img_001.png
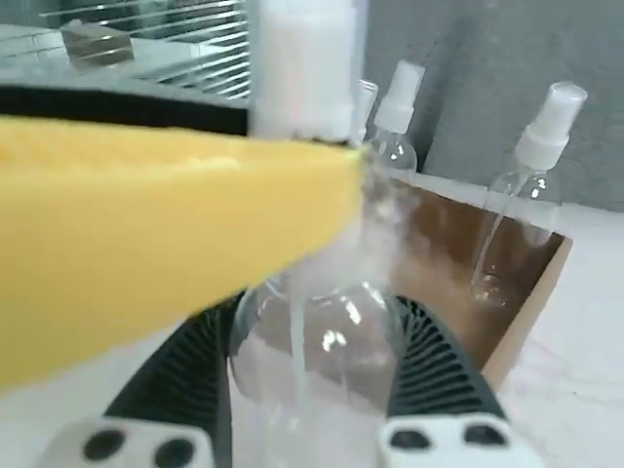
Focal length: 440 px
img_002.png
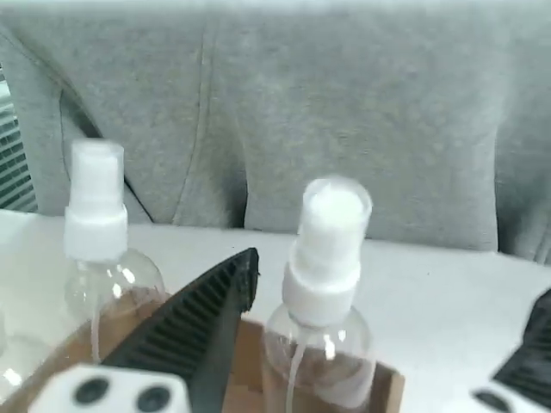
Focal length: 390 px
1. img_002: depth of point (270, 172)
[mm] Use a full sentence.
Measured from the camera, point (270, 172) is 314 millimetres away.
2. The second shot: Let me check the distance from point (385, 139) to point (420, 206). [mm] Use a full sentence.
The real-world distance between point (385, 139) and point (420, 206) is approximately 68 millimetres.
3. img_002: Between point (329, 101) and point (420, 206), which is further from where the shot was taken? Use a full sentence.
Seen from the camera, of point (420, 206) and point (329, 101) the further one is point (420, 206).
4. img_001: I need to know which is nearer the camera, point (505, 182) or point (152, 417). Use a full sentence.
From the camera's viewpoint, the closer of point (505, 182) and point (152, 417) is point (152, 417).
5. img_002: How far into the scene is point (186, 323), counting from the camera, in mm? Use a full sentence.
Point (186, 323) is at a depth of 95 millimetres.
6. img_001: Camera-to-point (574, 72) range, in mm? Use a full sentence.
The camera is separated from point (574, 72) by 397 millimetres.
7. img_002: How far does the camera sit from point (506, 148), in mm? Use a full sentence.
The scene depth at point (506, 148) is 266 millimetres.
